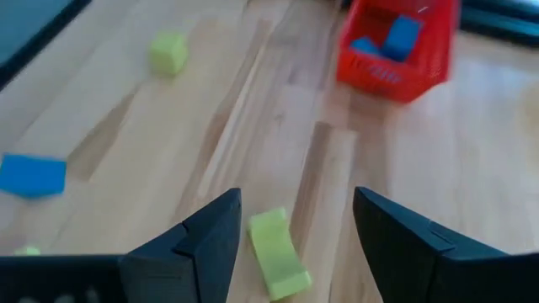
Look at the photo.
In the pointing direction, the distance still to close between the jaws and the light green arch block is 7.6 centimetres.
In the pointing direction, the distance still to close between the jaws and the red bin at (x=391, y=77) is 20.0 centimetres.
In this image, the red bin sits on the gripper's right.
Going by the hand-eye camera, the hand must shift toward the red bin up.
